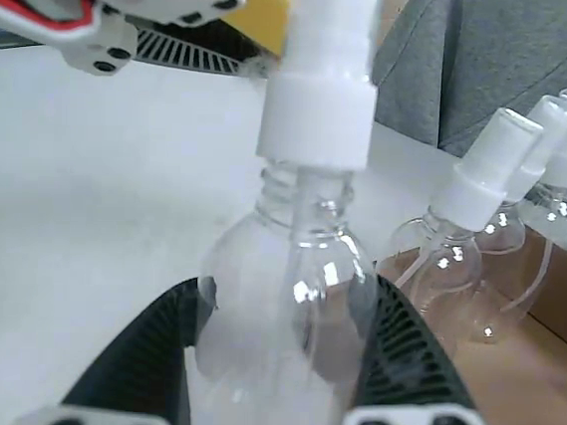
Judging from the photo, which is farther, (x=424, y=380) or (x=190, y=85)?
(x=190, y=85)

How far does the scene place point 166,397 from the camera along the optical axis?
0.087 m

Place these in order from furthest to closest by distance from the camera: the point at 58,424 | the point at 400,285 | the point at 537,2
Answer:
1. the point at 537,2
2. the point at 400,285
3. the point at 58,424

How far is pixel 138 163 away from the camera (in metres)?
0.380

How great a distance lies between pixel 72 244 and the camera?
289 mm

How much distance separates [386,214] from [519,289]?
131 millimetres

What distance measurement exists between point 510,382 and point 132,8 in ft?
0.857

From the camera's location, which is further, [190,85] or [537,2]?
[190,85]

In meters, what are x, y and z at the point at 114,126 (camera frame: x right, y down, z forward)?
(-0.160, -0.081, 0.428)

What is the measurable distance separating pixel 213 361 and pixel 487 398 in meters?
0.188

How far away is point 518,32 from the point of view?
0.391 metres

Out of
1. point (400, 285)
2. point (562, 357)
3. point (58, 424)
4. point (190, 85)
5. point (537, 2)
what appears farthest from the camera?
point (190, 85)

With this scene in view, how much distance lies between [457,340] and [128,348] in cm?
22.4

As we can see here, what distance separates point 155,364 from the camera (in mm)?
93

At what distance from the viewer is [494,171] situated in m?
0.155

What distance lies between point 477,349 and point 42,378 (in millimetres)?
235

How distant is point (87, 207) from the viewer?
321 millimetres

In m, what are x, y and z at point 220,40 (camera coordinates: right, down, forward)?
(-0.020, -0.054, 0.143)

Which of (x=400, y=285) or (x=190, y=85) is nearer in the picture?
(x=400, y=285)

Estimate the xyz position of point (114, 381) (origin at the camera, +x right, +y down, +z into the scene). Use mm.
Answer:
(-32, 32, 84)

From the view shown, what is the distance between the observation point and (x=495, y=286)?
263mm

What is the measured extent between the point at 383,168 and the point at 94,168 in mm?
261

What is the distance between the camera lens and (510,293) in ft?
0.866
